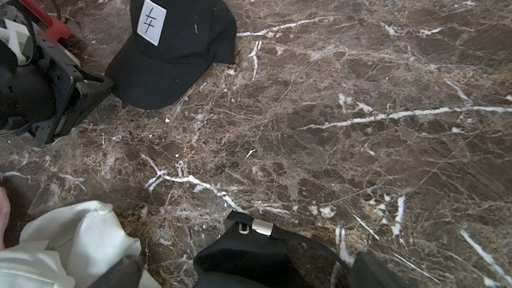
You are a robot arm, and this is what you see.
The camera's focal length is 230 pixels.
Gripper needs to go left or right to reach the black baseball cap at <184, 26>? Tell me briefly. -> Relative to the gripper, the black baseball cap at <184, 26> is on the left.
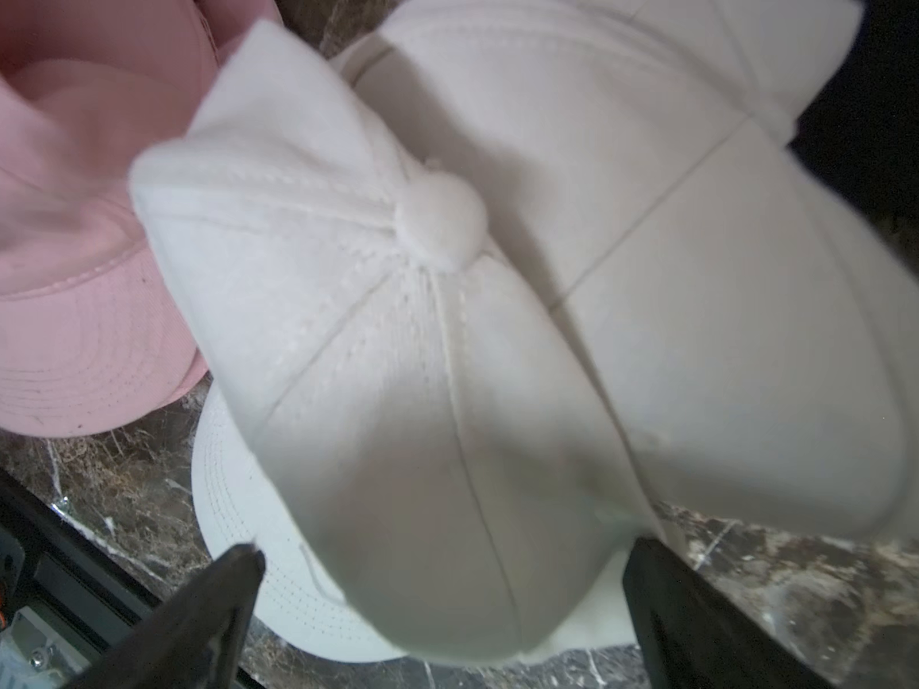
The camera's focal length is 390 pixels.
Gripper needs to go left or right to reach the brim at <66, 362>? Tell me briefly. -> Relative to the gripper, the brim at <66, 362> is on the left.
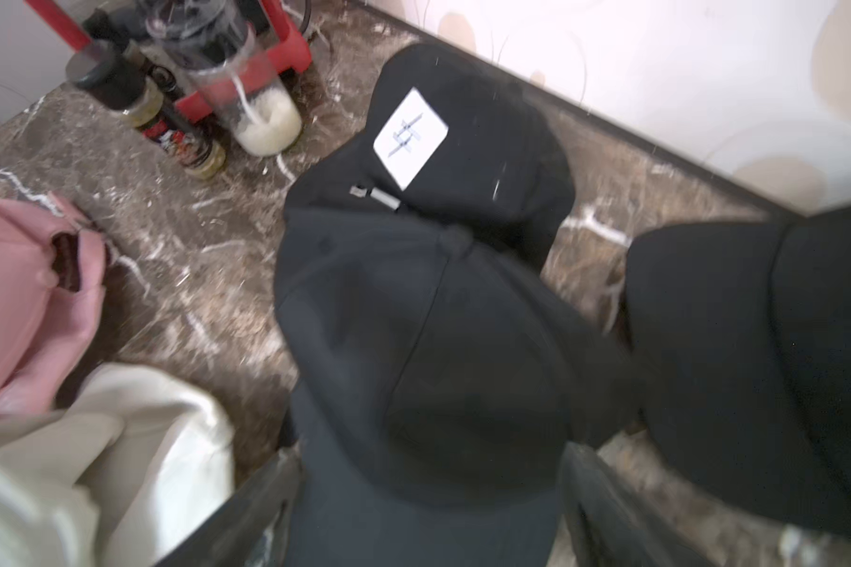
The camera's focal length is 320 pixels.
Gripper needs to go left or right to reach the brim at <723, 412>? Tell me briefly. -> Relative to the gripper, the brim at <723, 412> is on the right.
